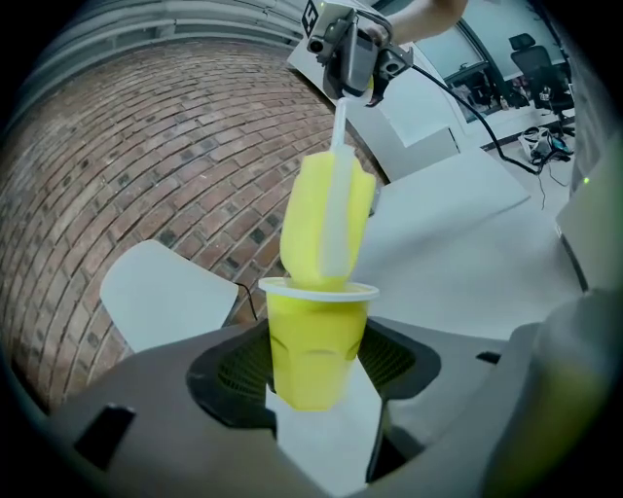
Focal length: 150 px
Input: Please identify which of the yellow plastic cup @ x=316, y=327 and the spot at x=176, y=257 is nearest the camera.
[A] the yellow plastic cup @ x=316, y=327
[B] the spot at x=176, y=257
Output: A
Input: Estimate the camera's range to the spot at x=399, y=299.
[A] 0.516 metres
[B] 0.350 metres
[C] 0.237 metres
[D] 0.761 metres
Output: C
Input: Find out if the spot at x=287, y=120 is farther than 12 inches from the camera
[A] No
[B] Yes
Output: B
